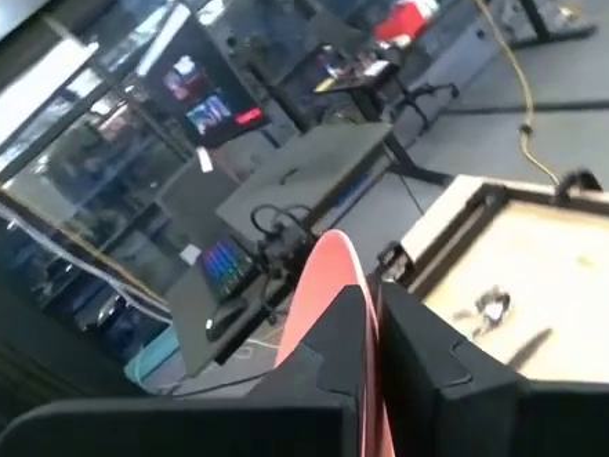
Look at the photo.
* **the point at (37, 399) distance to camera:** 2.51 m.
* **estimated 3D distance, the point at (305, 385) to the point at (22, 432):** 0.03 m.
* **estimated 3D distance, the point at (254, 367) to the point at (546, 260):** 2.11 m.
* **relative depth the point at (104, 279) wrt the point at (540, 57):** 0.62 m.
